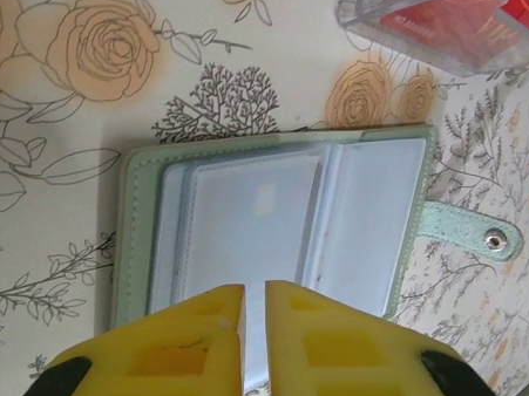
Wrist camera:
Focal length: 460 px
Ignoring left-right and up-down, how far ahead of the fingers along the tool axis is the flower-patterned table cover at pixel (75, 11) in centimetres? 4.0
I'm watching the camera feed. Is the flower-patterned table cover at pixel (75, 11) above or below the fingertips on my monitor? above
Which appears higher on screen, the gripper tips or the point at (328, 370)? the gripper tips
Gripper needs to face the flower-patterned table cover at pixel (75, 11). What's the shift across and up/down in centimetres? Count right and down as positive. -4.2, -5.2
